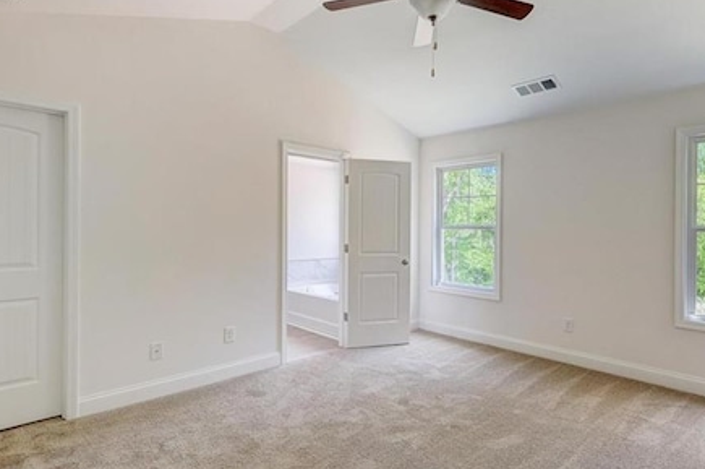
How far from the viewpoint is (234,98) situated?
3973 millimetres

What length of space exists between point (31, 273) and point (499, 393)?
3.33 m

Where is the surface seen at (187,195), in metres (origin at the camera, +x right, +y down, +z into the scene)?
(-1.25, -0.30, 3.74)

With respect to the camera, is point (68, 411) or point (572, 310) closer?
point (68, 411)

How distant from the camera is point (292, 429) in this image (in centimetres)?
300

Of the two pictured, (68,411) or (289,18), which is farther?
(289,18)

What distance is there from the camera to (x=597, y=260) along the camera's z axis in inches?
157

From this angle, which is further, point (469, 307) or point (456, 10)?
point (469, 307)

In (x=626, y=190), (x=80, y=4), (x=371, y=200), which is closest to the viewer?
(x=80, y=4)

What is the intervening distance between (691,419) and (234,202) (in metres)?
3.77

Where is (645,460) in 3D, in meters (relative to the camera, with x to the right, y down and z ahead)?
(1.65, 1.27, 2.42)

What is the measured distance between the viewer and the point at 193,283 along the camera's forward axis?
3795 mm

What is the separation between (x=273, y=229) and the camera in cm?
423

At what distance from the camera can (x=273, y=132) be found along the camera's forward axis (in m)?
4.22

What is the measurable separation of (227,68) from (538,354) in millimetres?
3843

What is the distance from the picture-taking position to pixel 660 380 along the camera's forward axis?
11.6 feet

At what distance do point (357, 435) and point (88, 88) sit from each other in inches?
113

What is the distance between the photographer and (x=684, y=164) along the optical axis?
3.42 meters

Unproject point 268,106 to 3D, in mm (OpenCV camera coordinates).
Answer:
(-715, -1124, 4182)

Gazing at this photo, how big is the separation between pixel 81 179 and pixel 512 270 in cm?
378

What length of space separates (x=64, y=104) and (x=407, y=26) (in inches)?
95.7

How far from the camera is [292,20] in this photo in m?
3.88

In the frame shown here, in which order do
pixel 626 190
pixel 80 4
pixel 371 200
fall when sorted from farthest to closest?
pixel 371 200 > pixel 626 190 > pixel 80 4
